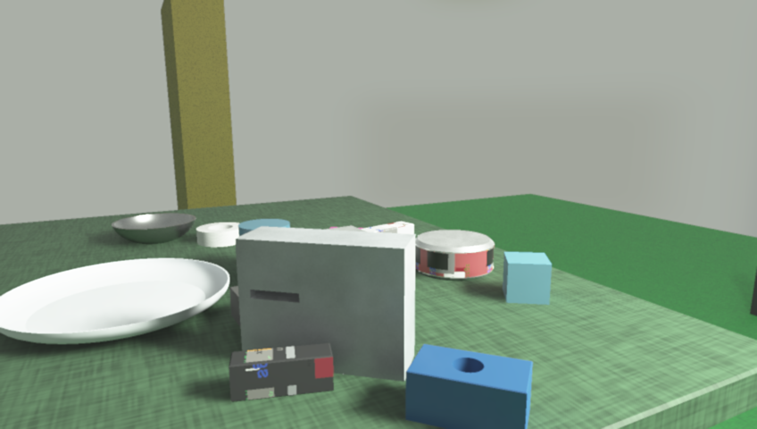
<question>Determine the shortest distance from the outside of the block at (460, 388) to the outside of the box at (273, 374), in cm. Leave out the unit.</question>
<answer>5</answer>
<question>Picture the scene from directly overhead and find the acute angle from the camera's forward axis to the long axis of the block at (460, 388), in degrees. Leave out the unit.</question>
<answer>69</answer>
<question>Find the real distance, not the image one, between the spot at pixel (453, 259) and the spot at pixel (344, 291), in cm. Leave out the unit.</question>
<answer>21</answer>
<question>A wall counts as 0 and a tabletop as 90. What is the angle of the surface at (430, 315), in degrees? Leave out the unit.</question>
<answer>90</answer>
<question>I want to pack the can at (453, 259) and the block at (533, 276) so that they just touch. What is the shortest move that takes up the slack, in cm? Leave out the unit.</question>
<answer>3</answer>
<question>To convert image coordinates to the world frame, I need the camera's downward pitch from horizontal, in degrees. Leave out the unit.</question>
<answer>11</answer>
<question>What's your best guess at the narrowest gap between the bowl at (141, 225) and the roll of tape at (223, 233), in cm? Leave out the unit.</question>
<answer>1</answer>
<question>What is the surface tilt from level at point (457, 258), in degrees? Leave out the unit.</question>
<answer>90</answer>
